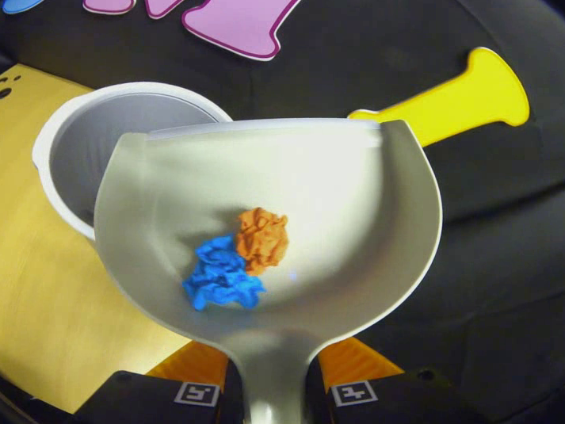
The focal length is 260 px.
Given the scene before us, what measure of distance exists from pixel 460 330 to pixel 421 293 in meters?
0.192

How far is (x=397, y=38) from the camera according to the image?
21.7cm

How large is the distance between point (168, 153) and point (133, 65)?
1.083ft

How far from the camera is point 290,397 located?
0.077 meters

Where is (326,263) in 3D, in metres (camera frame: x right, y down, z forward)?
(0.029, 0.039, 0.164)

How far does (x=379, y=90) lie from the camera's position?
298 mm

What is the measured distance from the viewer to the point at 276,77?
31.5 centimetres

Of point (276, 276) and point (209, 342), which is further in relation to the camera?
point (276, 276)

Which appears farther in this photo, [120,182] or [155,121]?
[155,121]

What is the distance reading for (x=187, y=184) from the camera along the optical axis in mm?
173

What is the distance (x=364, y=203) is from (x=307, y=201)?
41 millimetres

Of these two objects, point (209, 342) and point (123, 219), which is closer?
point (209, 342)

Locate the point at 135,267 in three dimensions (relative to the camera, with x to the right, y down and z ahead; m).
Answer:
(-0.091, 0.039, 0.134)

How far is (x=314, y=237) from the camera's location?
0.170 meters

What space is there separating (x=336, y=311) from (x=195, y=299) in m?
0.084

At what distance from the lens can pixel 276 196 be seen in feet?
0.571

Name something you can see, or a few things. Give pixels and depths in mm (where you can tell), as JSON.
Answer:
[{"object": "crumpled blue scrap", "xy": [219, 276]}, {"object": "dustpan", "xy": [311, 181], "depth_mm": 175}, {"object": "crumpled orange scrap", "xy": [263, 236]}, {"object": "garbage bin", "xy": [81, 133], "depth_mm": 206}]

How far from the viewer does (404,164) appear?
0.166 m
